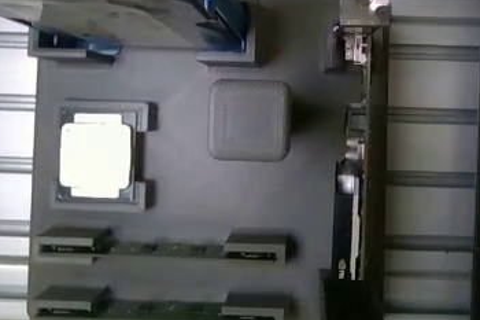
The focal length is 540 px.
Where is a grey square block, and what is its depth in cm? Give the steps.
Position in the image: (248, 110)
Edge pixels: (209, 120), (290, 120)
Size in the image = 290 - 209 = 81 px
True size ≈ 2.9 cm
Distance = focal length * true size / size in the image = 540 * 2.9 / 81 = 19.3 cm
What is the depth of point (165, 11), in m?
0.22
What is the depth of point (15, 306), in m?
0.33
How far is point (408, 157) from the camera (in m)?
0.33
